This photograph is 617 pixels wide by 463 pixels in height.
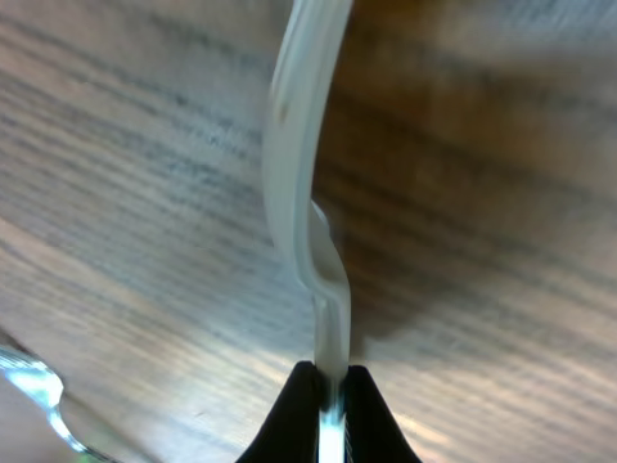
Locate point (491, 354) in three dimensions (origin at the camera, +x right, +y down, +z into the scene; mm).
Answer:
(42, 28, 93)

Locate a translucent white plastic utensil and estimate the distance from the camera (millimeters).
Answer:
[296, 167], 70 millimeters

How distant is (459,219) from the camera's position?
71 millimetres

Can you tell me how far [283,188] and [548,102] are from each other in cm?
4.3

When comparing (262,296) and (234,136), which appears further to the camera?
(262,296)

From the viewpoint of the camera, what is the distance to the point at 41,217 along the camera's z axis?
9.8 cm

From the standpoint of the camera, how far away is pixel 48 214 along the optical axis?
0.097 m

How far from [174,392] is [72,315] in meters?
0.043

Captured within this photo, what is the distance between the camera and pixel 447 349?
0.095m

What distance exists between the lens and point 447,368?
100 mm

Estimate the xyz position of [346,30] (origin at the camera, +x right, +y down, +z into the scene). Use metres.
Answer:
(0.005, -0.027, 0.056)

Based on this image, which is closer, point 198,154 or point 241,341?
point 198,154

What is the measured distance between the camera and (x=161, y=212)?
0.288 ft

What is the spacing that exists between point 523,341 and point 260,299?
0.196 feet

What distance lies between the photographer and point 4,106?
79 millimetres

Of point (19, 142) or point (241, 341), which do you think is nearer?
point (19, 142)

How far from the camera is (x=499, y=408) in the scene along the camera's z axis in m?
0.106

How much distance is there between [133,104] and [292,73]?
0.029m
